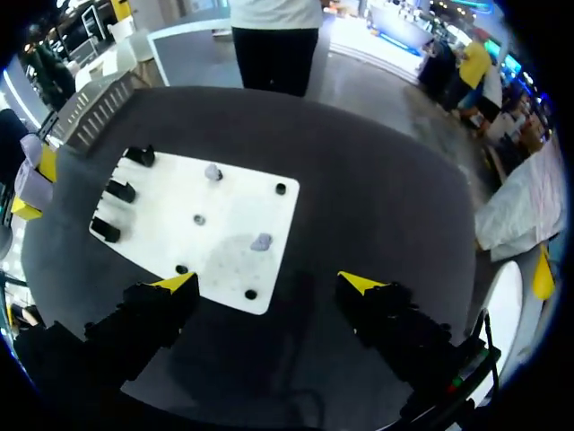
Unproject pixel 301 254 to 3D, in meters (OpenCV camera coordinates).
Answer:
(0.028, 0.049, 0.203)

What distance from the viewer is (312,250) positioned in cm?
20.5

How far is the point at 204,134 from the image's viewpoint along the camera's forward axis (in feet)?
0.85

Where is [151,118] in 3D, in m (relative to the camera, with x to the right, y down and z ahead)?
(-0.243, -0.178, 0.279)

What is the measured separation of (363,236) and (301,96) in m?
0.69

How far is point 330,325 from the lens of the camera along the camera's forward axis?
17.6 centimetres

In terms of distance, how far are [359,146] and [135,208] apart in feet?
1.10

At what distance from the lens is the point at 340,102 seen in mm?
1286

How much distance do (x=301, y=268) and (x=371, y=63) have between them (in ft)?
9.06

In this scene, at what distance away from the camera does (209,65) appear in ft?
4.68

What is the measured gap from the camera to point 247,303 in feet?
0.58

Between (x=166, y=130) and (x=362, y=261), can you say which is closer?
(x=362, y=261)

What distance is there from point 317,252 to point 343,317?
0.269 ft

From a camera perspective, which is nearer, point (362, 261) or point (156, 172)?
point (362, 261)

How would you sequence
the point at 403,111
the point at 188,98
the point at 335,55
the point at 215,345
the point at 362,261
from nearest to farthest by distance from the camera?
the point at 215,345 → the point at 362,261 → the point at 188,98 → the point at 403,111 → the point at 335,55

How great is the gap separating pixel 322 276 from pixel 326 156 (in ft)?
0.51

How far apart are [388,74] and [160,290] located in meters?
2.71

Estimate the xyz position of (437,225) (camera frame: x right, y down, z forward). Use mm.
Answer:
(249, 25, 214)

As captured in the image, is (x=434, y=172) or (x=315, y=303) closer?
(x=315, y=303)

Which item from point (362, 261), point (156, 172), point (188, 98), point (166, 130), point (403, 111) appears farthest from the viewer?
point (403, 111)

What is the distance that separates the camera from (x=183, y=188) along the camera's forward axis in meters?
0.22

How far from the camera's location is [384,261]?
200 millimetres

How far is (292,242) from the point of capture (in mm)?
207
